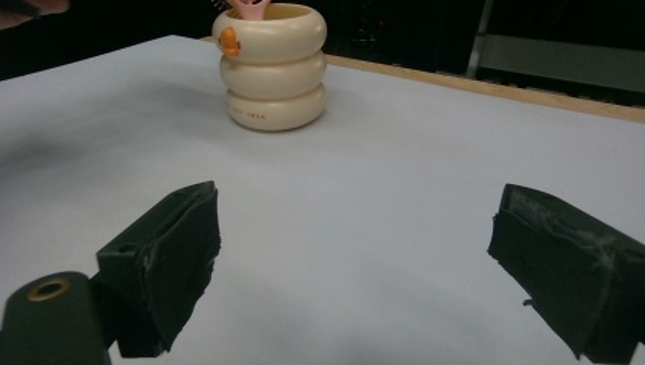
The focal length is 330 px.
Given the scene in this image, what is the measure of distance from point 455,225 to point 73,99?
0.438 metres

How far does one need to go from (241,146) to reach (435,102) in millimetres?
219

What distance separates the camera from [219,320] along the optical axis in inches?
6.61

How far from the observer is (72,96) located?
39.7 cm

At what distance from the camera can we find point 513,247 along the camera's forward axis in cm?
8.5

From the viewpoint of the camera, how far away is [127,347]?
65 mm

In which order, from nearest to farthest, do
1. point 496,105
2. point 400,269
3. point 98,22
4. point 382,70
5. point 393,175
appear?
point 400,269 < point 393,175 < point 496,105 < point 382,70 < point 98,22

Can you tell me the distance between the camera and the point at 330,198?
0.241m

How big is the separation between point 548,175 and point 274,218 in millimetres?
215

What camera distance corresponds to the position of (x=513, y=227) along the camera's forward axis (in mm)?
84

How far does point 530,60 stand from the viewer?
1.442m

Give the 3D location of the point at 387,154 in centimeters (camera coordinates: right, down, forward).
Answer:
(5.6, -2.4, 28.6)

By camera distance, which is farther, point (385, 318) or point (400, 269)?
point (400, 269)

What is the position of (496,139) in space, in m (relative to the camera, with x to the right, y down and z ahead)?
(0.161, -0.040, 0.304)

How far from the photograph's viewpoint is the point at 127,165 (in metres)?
0.279

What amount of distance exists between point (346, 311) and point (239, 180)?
0.448 ft

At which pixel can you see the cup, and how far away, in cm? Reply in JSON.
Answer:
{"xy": [270, 69], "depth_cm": 28.0}

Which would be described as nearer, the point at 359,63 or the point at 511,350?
the point at 511,350
